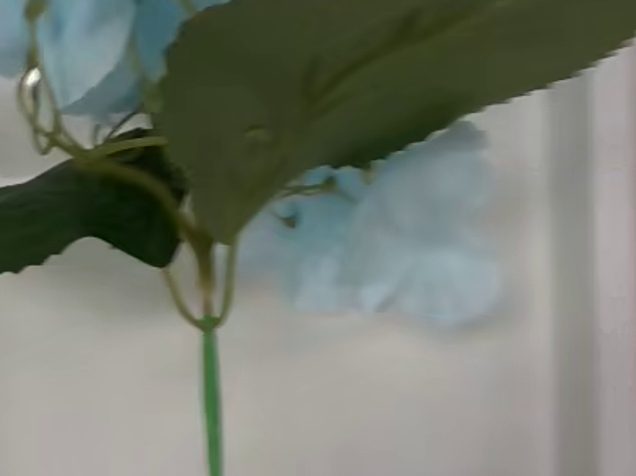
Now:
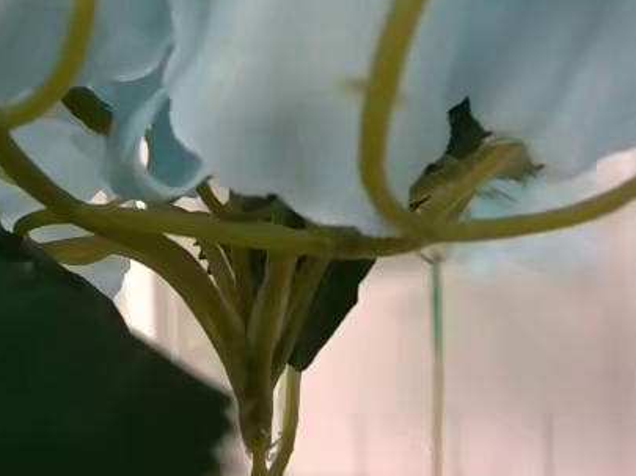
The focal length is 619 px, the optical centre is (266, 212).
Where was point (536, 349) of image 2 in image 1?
[400, 424]
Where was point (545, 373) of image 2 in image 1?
[414, 458]
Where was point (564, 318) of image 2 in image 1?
[441, 376]
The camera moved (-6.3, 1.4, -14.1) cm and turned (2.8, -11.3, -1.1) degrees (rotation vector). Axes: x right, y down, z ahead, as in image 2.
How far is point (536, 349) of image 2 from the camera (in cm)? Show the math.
Match in image 1: (400, 424)
Lens distortion: small
Without the rotation = (400, 424) rotated by (-2.8, 11.3, 1.1) degrees = (534, 478)
Shift in y = 478 - 349 = 129 px
Pixels from centre = 478 - 212 = 266 px
Depth = (focal length * move down - pixels from centre * move ahead) / shift = (619 * 1.4 - 266 * (-14.1)) / 129 = (866.6 - (-3750.6)) / 129 = 4617.2 / 129 = 35.8 cm
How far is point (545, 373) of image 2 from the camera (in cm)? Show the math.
Match in image 1: (414, 458)
Lens distortion: small
Without the rotation = (414, 458) rotated by (-2.8, 11.3, 1.1) degrees = (551, 517)
Shift in y = 517 - 373 = 144 px
Pixels from centre = 517 - 212 = 305 px
Depth = (focal length * move down - pixels from centre * move ahead) / shift = (619 * 1.4 - 305 * (-14.1)) / 144 = (866.6 - (-4300.5)) / 144 = 5167.1 / 144 = 35.9 cm
